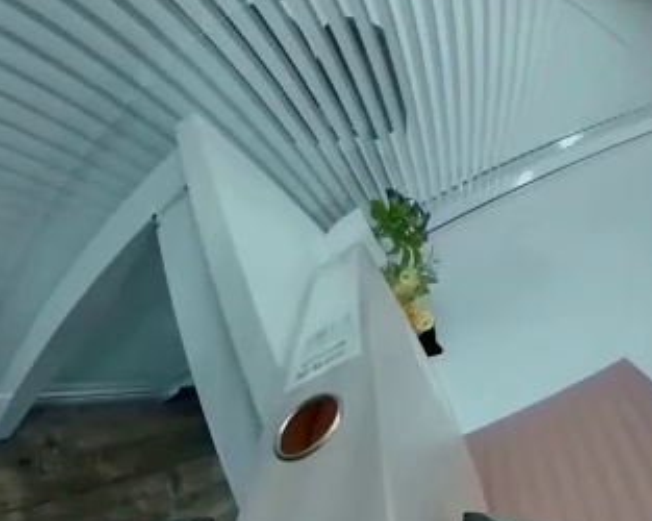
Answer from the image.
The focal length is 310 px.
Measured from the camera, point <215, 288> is 8.2 inches away.
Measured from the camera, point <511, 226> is 34.4 inches away.
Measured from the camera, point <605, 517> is 6.3 inches away.
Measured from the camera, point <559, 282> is 30.7 inches away.
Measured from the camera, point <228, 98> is 12.5 inches away.
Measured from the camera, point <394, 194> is 17.5 inches away.
